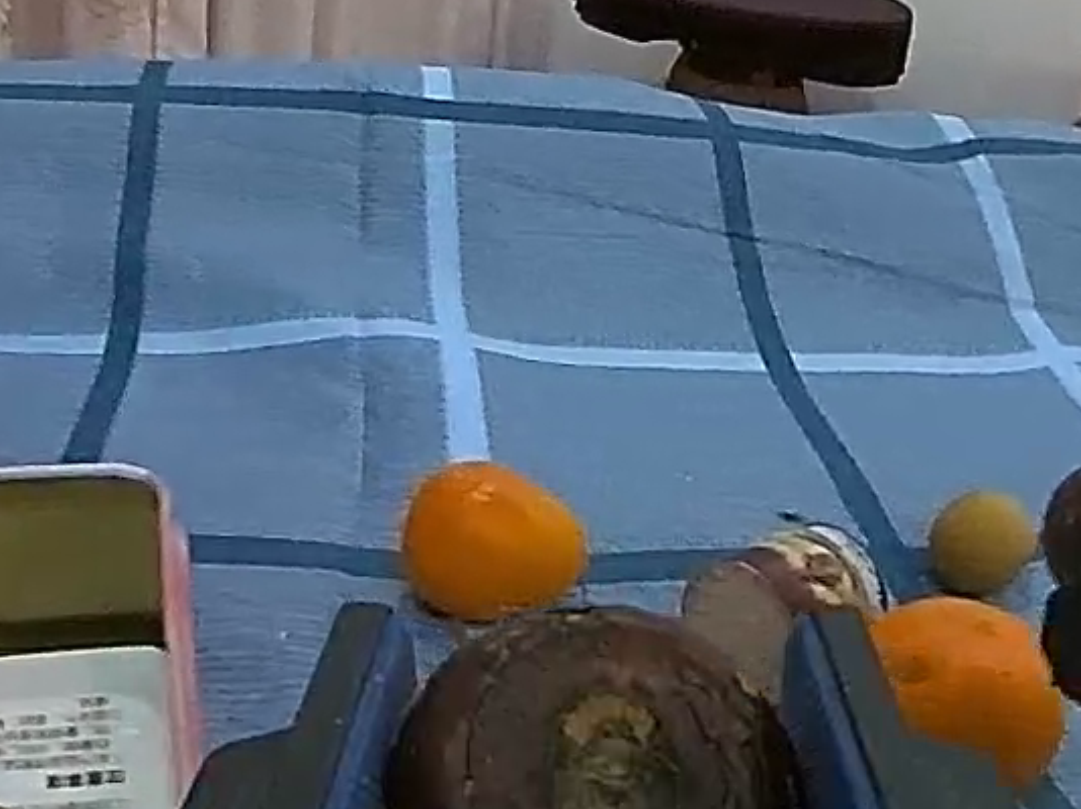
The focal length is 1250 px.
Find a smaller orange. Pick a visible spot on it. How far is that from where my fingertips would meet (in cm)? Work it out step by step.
Where the fingertips would meet: at (585, 645), depth ≈ 13.1 cm
Smaller orange: at (490, 547), depth ≈ 26.1 cm
Forward = object depth − fingertip depth = 26.1 − 13.1 = 13.0 cm
Right of the fingertips ≈ -2.0 cm
Down from the fingertips ≈ 1.3 cm
Straight-line distance = √(forward² + right² + down²) = √(13.0² + (-2.0)² + 1.3²) = 13.2 cm
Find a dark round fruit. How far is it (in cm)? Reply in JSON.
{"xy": [592, 801], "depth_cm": 10.0}
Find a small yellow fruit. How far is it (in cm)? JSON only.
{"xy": [984, 536], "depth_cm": 29.4}
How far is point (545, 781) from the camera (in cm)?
10.0
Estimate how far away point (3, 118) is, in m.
0.400
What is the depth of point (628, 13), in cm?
213.2
